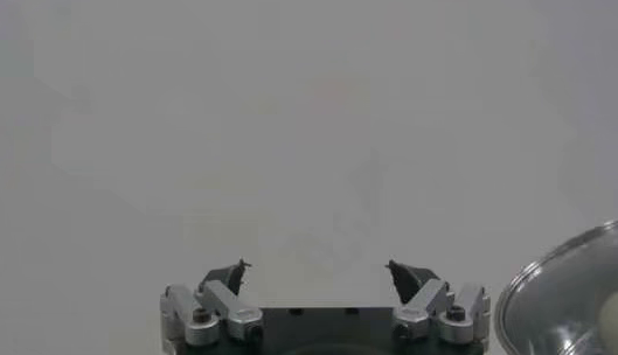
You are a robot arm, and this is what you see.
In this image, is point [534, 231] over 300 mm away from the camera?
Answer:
yes
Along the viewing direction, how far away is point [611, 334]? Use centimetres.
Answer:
Roughly 29.7 cm.
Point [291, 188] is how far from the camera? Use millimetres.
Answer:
Point [291, 188] sits about 431 mm away.
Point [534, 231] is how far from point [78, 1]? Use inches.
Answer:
It's about 23.3 in.
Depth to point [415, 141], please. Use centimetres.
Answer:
I'd say 47.2 cm.
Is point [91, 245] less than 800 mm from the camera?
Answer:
yes
